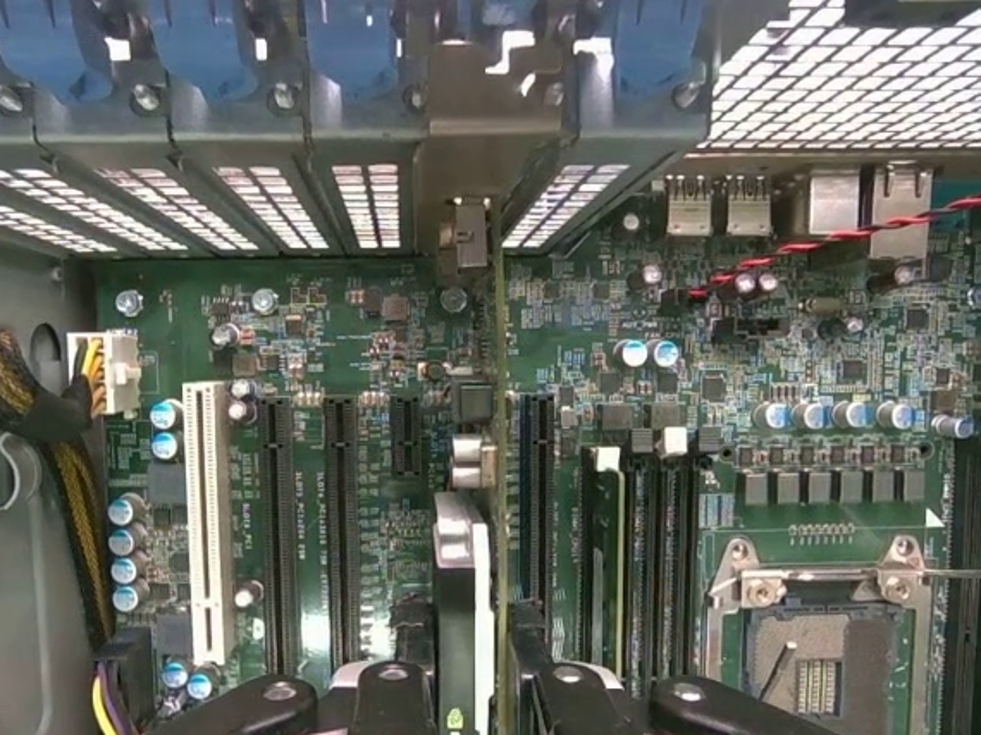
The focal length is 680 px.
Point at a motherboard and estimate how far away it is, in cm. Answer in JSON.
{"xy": [715, 477], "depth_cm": 21.9}
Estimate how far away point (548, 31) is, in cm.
9.9
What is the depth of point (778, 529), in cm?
22.0
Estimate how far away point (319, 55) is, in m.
0.091
